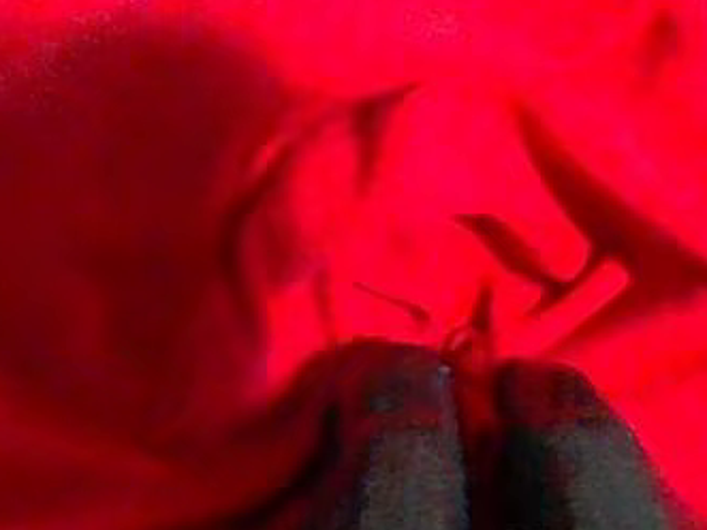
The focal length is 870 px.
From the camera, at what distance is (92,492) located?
8.3 cm

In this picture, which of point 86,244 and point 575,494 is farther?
point 86,244

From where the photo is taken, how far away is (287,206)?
0.10 m

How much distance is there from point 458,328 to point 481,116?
25 mm

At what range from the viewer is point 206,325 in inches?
3.75

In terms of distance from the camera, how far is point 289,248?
0.323ft

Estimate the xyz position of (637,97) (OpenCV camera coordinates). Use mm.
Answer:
(35, -21, 105)

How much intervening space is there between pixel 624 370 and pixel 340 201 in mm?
39

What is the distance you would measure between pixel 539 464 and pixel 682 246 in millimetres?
46

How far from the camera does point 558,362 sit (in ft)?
0.33

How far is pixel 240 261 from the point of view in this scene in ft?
0.32

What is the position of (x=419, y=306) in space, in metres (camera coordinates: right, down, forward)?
(0.008, 0.005, 0.101)

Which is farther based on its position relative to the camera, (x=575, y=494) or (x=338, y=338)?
(x=338, y=338)

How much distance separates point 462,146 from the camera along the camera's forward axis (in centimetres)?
10.4

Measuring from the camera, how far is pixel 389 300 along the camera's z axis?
0.10 meters

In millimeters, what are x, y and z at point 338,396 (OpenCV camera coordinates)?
(-1, 12, 82)

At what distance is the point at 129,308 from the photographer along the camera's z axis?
3.74 inches

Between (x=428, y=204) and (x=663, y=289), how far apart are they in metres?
0.03

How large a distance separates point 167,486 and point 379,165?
0.04 metres

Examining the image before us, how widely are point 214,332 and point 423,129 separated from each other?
34 mm
